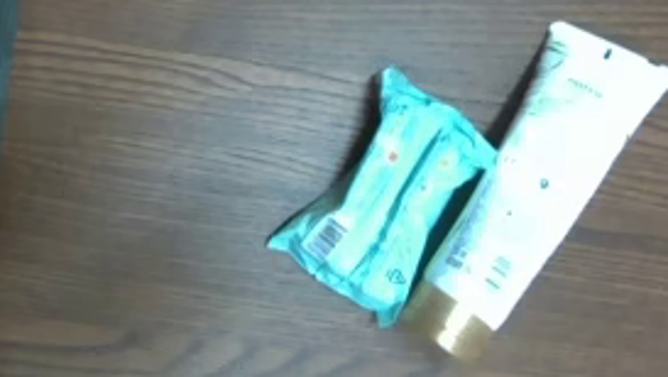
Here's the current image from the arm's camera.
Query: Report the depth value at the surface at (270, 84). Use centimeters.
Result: Measured from the camera, the surface at (270, 84) is 47.1 centimeters away.
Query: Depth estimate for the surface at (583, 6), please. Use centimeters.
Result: Measured from the camera, the surface at (583, 6) is 51.0 centimeters away.
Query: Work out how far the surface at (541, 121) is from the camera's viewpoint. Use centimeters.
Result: The surface at (541, 121) appears at a camera distance of 47.1 centimeters.
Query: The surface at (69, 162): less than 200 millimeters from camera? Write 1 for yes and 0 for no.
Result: 0
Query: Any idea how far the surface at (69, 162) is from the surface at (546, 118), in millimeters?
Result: As the crow flies, the surface at (69, 162) to the surface at (546, 118) is 277 millimeters.
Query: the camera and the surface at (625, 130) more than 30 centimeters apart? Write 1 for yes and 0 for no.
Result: 1
